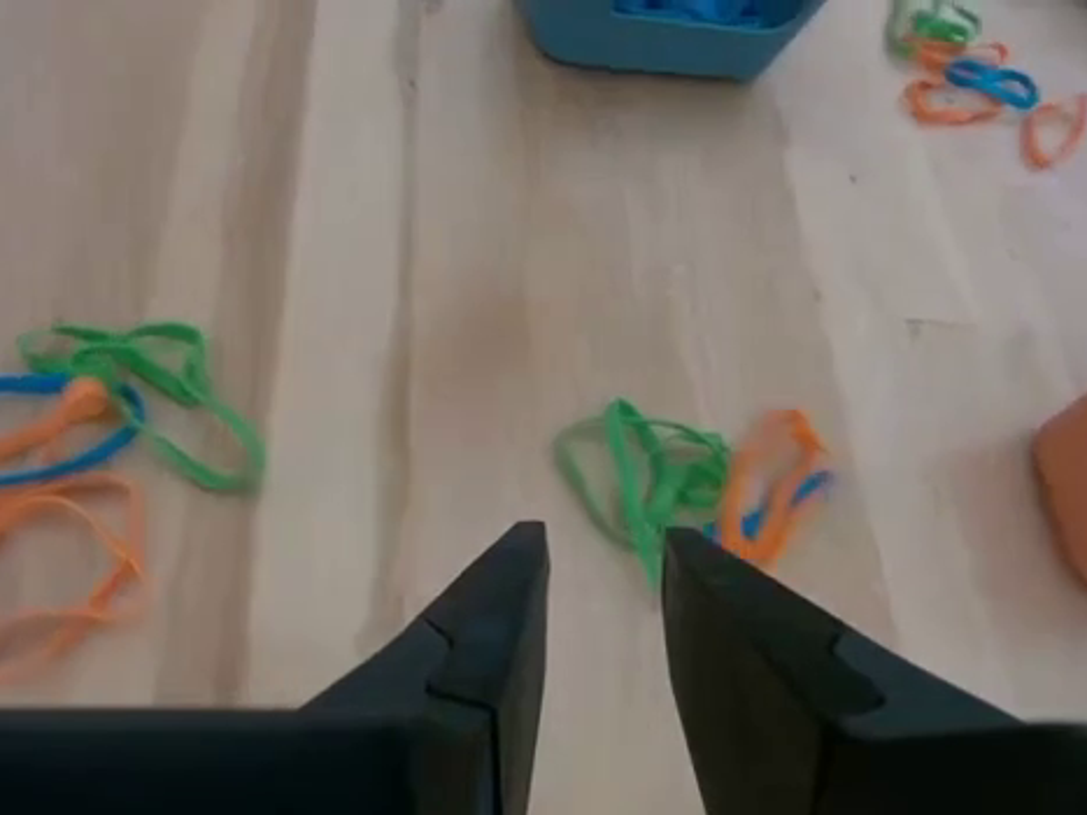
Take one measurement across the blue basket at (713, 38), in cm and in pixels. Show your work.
Actual size ~ 12.7 cm
Opposite edges: (534, 40), (790, 40)
Size in the image = 790 - 534 = 256 px
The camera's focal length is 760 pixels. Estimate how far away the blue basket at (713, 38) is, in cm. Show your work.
Depth = focal length * actual size / size in the image = 760 * 12.7 / 256 = 37.7 cm
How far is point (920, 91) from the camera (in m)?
0.438
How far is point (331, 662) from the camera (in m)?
0.231
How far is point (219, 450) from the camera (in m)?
0.249
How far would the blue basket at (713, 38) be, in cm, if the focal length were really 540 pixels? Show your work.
Depth = focal length * actual size / size in the image = 540 * 12.7 / 256 = 26.8 cm
